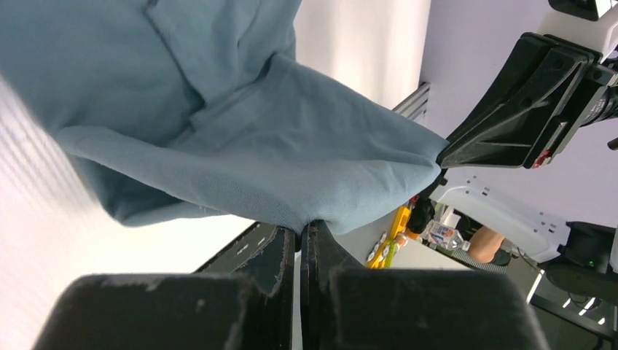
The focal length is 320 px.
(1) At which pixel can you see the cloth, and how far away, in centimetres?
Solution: column 240, row 139, 26 centimetres
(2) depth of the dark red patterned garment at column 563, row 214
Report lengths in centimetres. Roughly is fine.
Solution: no dark red patterned garment in this image
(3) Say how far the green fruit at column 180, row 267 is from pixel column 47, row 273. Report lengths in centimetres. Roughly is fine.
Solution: not in this picture
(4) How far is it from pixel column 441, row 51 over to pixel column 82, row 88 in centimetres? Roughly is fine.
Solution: 73
